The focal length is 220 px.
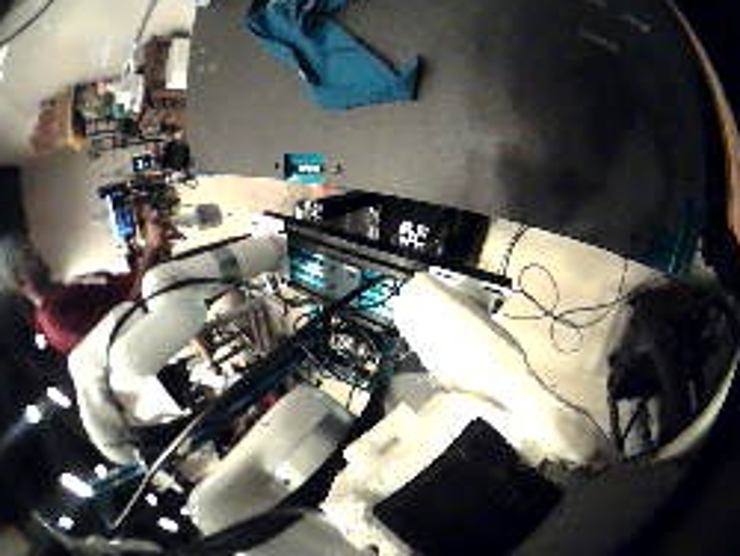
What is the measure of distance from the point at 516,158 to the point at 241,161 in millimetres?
484

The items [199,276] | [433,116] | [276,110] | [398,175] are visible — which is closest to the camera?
[433,116]

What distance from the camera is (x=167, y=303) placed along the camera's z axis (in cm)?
27.1

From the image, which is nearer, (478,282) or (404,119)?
(404,119)

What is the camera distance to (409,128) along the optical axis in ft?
0.707

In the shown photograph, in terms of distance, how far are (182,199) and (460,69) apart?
13.093 ft

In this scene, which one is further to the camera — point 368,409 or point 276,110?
point 276,110

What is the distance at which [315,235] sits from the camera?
459 millimetres

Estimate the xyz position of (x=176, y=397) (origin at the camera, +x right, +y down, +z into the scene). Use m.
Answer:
(-1.697, 1.186, 1.460)

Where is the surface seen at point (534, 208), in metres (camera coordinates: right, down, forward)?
(0.167, -0.063, 0.190)

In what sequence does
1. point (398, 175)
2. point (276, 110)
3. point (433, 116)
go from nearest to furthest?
1. point (433, 116)
2. point (398, 175)
3. point (276, 110)

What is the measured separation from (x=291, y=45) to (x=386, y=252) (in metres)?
0.365

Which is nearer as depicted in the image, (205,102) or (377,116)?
(377,116)

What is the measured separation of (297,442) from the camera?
146 millimetres

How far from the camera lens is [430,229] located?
0.395 metres

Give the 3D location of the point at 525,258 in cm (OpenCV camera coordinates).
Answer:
(69.7, -6.4, 89.7)

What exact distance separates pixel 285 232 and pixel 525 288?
1042 millimetres

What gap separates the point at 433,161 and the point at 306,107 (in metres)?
0.209

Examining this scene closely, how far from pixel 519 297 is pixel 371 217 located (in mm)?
804

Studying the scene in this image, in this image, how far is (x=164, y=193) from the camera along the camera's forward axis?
2606 mm

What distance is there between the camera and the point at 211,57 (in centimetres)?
30.5

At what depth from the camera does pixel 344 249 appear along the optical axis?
441 millimetres

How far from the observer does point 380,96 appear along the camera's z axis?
194mm
